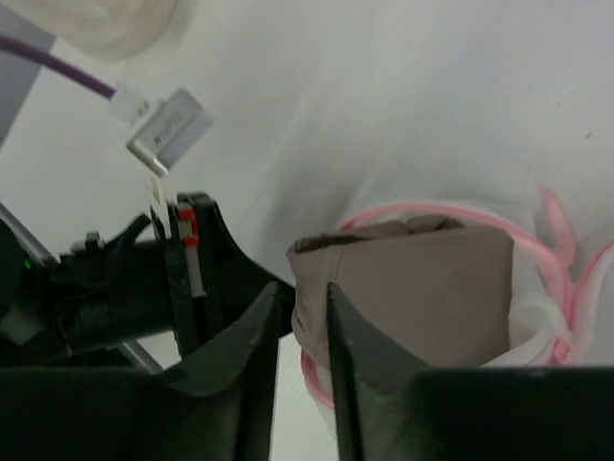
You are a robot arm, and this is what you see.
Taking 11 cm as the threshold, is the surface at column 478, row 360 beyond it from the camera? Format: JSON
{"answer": true}
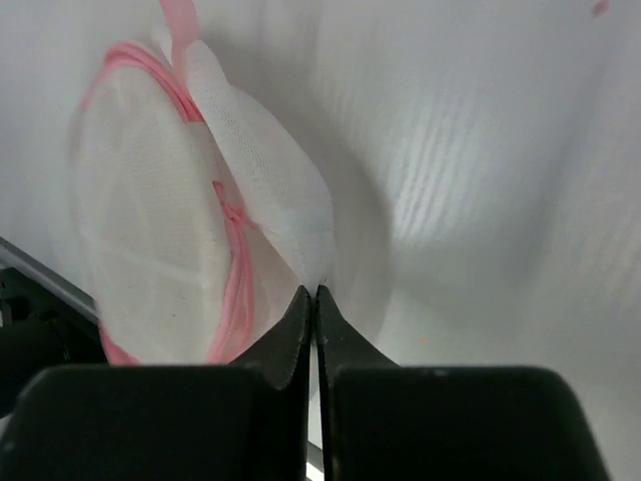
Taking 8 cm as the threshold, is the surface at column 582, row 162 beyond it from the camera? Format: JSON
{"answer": true}
